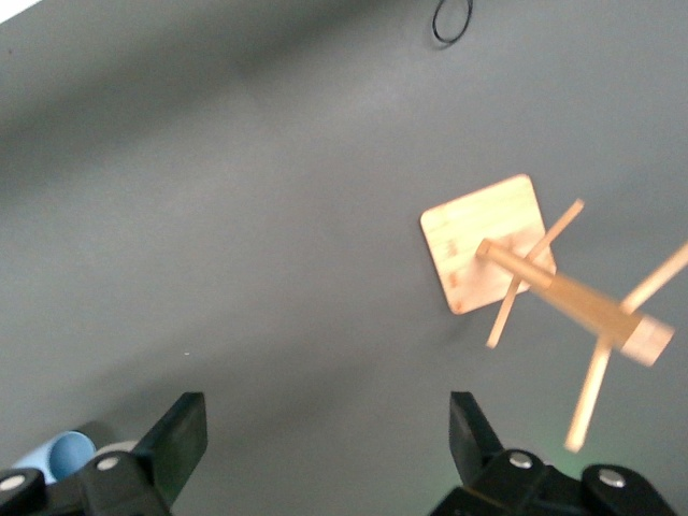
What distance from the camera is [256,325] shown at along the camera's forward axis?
0.622m

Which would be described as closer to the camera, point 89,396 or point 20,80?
point 20,80

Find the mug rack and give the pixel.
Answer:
[496, 242]

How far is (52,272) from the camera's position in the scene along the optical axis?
604mm

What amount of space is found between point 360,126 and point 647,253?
454 millimetres

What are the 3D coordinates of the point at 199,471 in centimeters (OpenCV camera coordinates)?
(-24.2, 34.7, 67.5)

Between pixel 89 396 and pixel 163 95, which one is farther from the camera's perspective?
pixel 89 396

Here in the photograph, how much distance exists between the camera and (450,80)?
55.0 cm

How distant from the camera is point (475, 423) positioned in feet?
0.409

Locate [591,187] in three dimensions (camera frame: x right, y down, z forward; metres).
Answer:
(0.344, -0.101, 0.579)

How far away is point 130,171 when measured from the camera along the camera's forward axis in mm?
574

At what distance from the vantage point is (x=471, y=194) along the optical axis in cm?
57.7

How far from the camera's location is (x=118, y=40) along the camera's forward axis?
1.765 feet

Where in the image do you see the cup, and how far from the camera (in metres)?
[54,457], 0.628 metres

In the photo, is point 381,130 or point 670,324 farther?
point 670,324

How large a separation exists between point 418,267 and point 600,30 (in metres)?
0.389

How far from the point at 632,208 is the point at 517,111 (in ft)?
0.717

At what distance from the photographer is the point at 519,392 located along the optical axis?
64.6 cm

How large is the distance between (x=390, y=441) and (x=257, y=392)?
0.742ft
